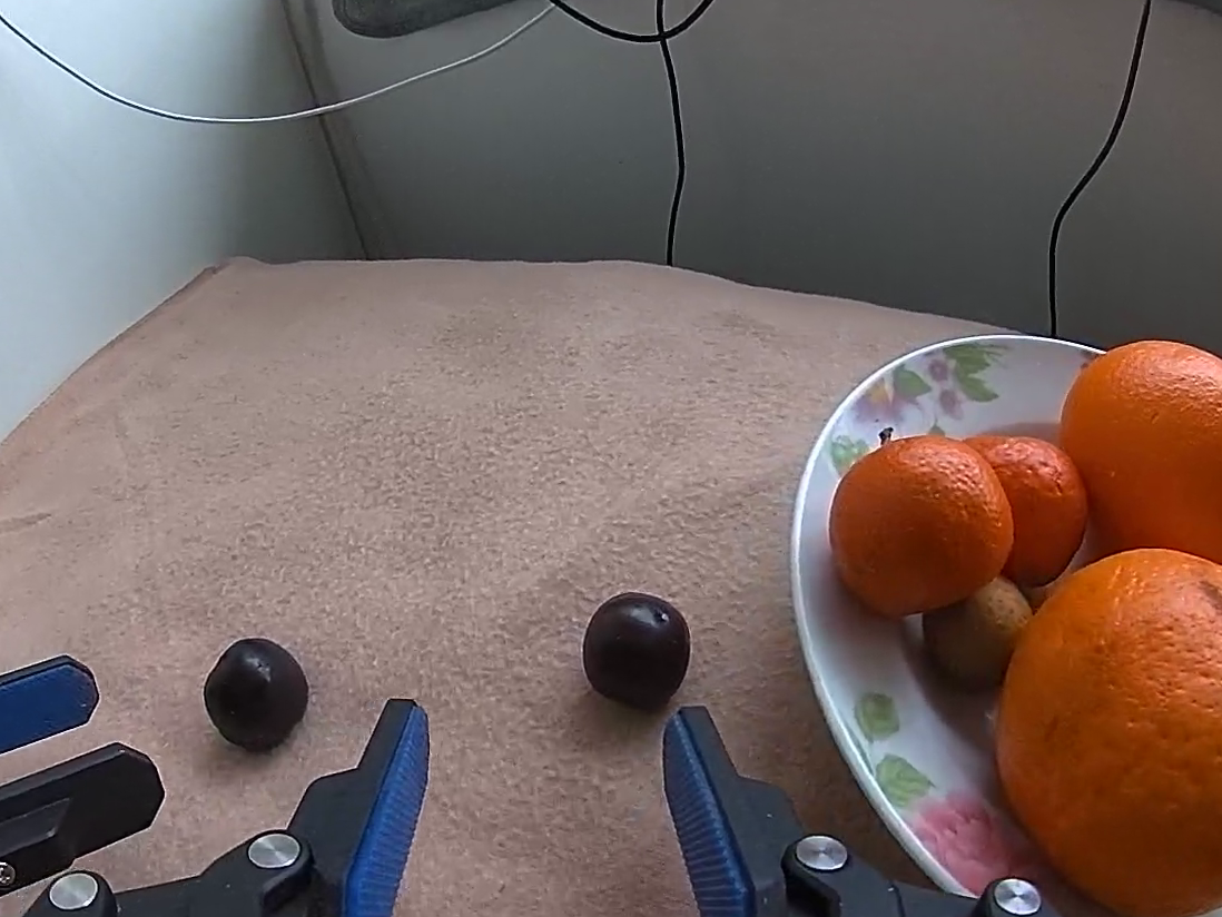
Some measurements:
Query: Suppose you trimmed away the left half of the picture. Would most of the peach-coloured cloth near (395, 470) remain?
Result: no
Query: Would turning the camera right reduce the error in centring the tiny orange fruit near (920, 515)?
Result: yes
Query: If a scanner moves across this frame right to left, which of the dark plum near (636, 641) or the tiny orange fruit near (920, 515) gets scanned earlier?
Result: the tiny orange fruit
